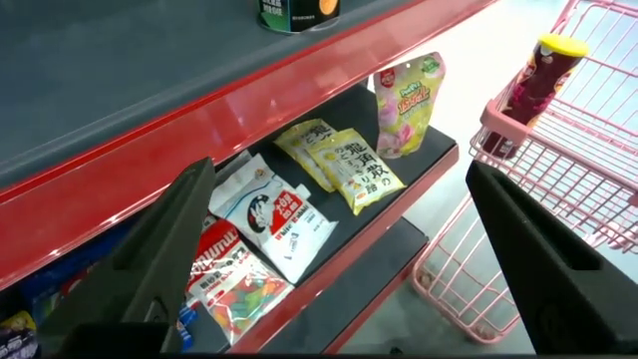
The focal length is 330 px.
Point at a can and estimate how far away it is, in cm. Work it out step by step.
Position in the image: (289, 16)
Edges: (258, 16), (337, 16)
Apparent size = 337 - 258 = 79 px
Actual size ≈ 5.8 cm
Depth = focal length · actual size / apparent size = 330 · 5.8 / 79 = 24.2 cm
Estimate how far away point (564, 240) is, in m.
0.088
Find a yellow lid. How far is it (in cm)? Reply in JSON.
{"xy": [572, 48], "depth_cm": 46.5}
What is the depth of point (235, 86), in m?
0.205
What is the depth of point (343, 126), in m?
0.765
